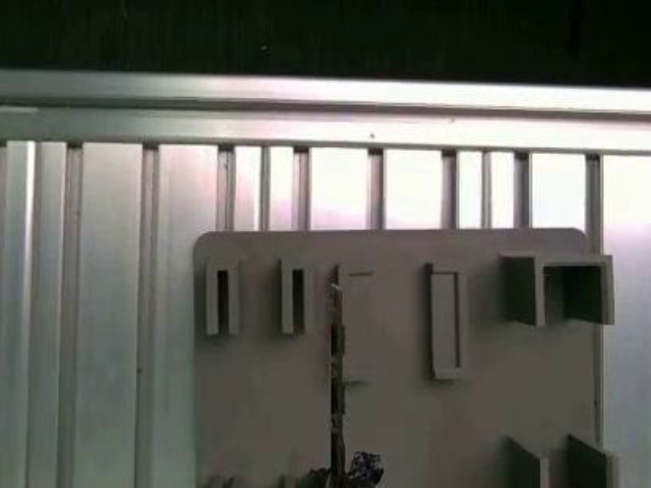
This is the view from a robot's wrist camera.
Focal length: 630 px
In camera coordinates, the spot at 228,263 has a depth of 301 millimeters.
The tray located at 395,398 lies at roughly 325 millimeters from the camera.
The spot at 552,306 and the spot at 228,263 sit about 170 millimeters from each other.
